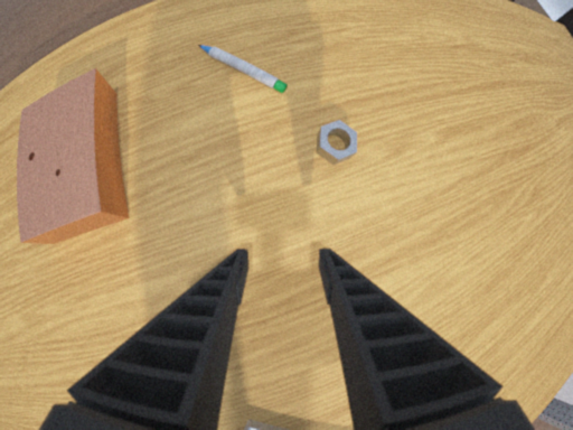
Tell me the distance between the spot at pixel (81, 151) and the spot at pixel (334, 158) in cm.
16.6
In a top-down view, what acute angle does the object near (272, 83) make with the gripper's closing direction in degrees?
33
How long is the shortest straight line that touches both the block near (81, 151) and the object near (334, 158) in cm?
14.0
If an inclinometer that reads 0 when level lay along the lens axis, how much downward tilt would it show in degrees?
81
